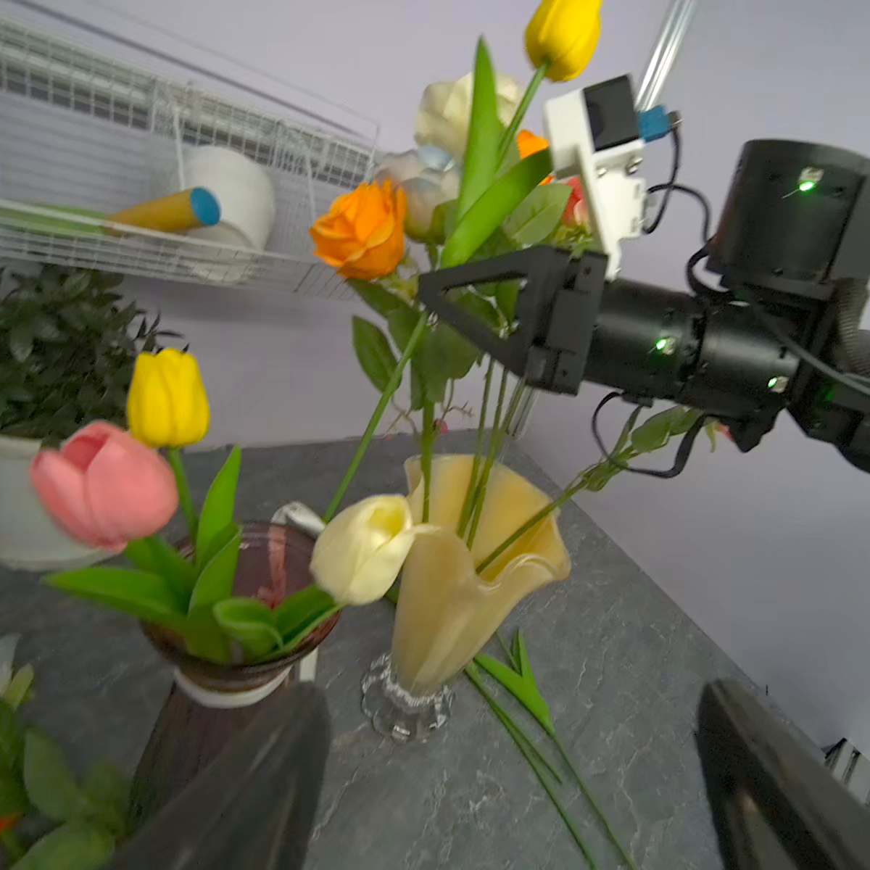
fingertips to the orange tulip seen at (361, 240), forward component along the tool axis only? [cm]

27.8 cm forward.

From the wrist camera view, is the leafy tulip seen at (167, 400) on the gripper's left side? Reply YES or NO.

YES

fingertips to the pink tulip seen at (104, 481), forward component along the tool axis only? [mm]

Close to 78 mm.

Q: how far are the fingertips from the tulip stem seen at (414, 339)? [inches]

Looks like 11.0 in.

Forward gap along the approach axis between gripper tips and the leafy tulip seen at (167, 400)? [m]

Close to 0.149 m.

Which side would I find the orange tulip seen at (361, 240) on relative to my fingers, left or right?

The orange tulip seen at (361, 240)? left.

